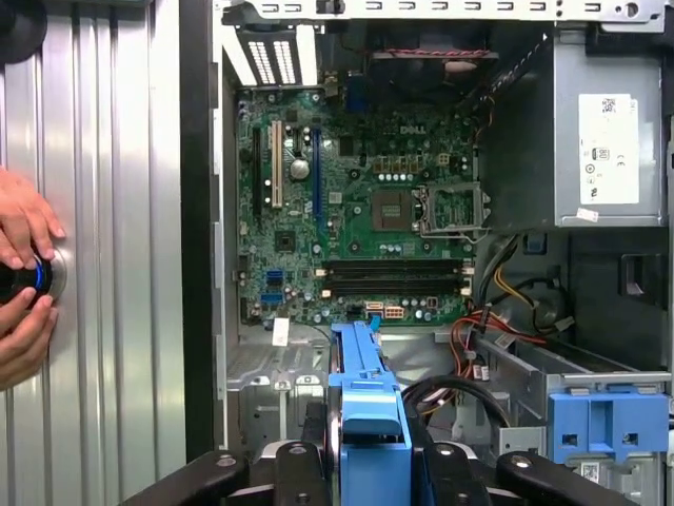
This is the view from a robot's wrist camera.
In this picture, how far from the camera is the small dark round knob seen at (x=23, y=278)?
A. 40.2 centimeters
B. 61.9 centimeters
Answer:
A
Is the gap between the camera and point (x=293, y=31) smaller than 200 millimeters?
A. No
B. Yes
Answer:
A
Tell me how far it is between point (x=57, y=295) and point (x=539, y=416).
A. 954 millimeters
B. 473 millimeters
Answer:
B
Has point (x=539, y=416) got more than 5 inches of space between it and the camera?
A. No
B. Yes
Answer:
B
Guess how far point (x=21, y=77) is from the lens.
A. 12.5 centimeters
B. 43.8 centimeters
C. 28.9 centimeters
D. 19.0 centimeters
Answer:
B
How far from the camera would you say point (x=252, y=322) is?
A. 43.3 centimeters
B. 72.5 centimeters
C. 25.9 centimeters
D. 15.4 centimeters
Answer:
A
